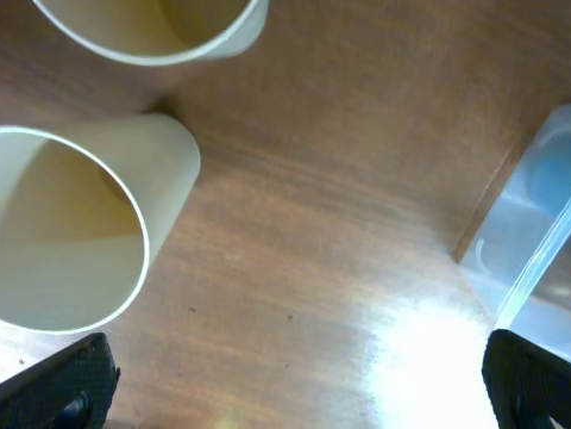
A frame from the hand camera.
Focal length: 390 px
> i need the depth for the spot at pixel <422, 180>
Roughly 32.1 cm
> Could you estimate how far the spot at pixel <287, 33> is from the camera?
Roughly 28.6 cm
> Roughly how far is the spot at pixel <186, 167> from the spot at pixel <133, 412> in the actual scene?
Roughly 29.4 cm
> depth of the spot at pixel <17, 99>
Roughly 30.4 cm
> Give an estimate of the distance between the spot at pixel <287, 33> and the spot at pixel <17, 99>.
Roughly 21.3 cm
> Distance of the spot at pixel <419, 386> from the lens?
Roughly 39.4 cm
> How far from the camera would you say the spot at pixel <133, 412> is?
Roughly 40.7 cm
